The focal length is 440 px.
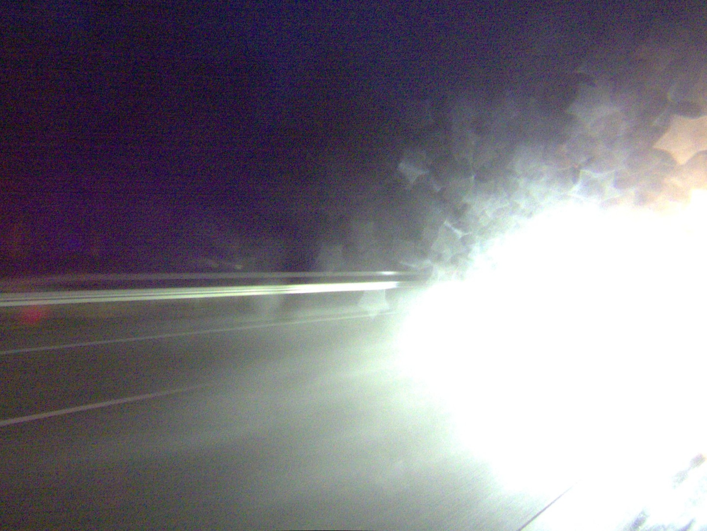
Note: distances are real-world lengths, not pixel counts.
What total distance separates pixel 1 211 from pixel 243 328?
57.3ft

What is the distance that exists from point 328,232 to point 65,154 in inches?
728

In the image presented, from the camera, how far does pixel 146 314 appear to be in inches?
470

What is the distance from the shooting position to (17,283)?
979 centimetres

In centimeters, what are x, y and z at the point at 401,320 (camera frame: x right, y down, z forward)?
(122, 135, 1145)

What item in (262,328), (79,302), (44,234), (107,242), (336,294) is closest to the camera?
(262,328)

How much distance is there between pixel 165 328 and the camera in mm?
9402

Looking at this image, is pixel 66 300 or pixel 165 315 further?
pixel 165 315

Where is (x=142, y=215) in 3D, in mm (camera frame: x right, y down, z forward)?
(-17099, -3908, 34377)

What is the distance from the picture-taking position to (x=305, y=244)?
146ft

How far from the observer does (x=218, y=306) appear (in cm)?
1357

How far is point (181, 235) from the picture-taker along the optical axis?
29825 mm

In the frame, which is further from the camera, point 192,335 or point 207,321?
point 207,321

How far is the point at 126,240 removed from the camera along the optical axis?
23.3 m

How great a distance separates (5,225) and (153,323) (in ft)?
50.6

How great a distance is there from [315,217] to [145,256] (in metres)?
14.1

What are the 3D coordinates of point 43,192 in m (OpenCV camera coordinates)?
(-14.88, -3.35, 20.05)

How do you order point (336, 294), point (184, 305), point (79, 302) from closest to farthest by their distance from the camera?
1. point (79, 302)
2. point (184, 305)
3. point (336, 294)

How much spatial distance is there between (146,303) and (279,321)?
5.22 meters

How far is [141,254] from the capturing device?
23.9 metres

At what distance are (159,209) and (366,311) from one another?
2388cm

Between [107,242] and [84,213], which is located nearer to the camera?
[107,242]

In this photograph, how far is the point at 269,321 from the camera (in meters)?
11.0
